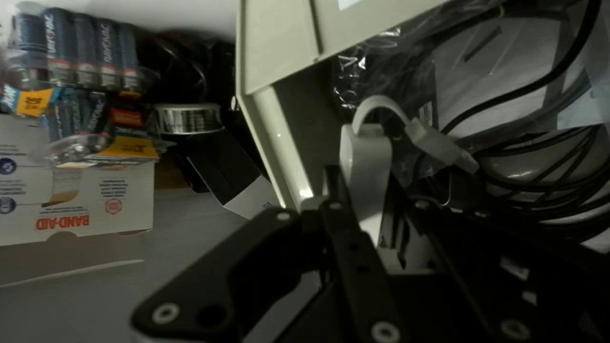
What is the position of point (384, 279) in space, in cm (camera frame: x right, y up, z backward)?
(1.8, -2.5, -8.1)

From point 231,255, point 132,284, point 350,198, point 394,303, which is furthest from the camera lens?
point 132,284

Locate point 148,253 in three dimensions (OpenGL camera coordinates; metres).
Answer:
(-0.208, -0.107, -0.463)

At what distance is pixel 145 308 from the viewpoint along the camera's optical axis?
7.9 centimetres

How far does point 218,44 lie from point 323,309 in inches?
12.41

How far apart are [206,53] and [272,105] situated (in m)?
0.185

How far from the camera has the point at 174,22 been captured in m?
0.292

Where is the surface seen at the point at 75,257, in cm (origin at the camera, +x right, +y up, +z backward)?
(-23.8, -8.7, -36.0)

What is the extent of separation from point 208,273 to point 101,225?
32.0 cm

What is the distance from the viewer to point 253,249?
0.100 m

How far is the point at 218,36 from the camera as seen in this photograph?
330 mm

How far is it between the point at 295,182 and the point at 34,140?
26.0 cm

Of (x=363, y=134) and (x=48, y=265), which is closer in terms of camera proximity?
(x=363, y=134)

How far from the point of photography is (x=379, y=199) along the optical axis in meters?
0.153

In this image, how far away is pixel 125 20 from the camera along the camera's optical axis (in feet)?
0.913

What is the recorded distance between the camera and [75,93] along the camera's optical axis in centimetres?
26.9

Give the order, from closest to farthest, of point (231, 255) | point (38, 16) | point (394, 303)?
point (394, 303) < point (231, 255) < point (38, 16)

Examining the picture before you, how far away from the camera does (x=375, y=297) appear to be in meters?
0.074

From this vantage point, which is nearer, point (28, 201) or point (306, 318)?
point (306, 318)

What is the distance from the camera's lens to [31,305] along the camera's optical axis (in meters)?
0.387

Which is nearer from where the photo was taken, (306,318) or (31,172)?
(306,318)

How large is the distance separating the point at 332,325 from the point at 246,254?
0.106 ft

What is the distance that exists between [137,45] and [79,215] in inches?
6.75
